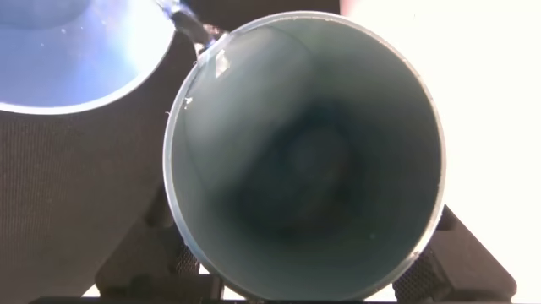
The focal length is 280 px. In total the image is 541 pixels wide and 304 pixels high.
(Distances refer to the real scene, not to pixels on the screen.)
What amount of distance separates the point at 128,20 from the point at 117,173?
189 mm

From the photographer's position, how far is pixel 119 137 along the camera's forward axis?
246 millimetres

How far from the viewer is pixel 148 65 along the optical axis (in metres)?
0.113

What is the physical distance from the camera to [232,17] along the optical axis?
0.248 meters

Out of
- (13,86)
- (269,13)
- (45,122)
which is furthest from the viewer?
(269,13)

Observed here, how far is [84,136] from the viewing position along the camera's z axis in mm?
223

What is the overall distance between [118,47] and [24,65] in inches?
1.39

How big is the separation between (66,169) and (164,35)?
186mm

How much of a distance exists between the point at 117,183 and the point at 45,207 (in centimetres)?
6.0

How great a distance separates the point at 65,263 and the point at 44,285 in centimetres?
3.0

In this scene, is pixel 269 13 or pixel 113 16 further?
pixel 269 13

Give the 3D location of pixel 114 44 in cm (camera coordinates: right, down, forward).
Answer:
(-6.9, -5.0, 12.3)

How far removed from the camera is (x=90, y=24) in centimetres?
13.1

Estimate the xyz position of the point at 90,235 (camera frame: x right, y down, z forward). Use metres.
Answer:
(-0.191, 0.086, 0.292)

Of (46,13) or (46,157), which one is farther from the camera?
(46,157)

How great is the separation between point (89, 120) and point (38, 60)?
114 mm

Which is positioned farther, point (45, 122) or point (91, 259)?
point (91, 259)

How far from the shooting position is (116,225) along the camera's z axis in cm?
30.8

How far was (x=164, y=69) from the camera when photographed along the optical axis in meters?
0.235

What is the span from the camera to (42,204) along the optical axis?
0.776 ft

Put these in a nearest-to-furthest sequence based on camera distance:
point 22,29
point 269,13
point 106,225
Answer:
point 22,29
point 269,13
point 106,225

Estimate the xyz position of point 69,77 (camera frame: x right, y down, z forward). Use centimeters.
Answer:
(-8.3, -3.2, 11.3)

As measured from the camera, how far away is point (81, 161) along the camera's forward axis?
23.6 centimetres
